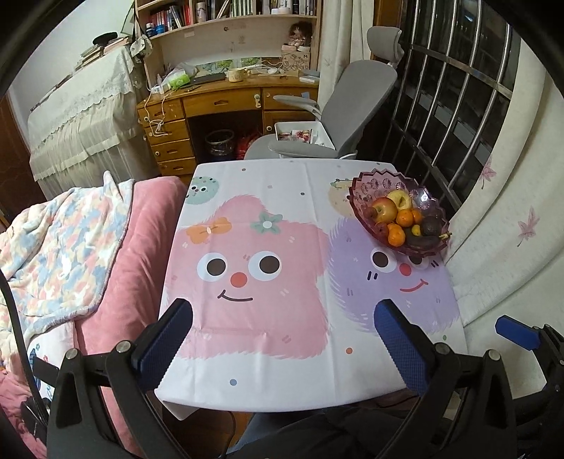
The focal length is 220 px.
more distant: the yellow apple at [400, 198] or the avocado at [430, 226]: yellow apple
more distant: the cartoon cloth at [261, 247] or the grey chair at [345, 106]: grey chair
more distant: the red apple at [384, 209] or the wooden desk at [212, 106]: wooden desk
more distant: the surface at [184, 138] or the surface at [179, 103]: surface at [184, 138]
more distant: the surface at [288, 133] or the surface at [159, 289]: surface at [288, 133]
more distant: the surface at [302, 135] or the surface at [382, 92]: surface at [302, 135]
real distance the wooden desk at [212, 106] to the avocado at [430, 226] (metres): 1.282
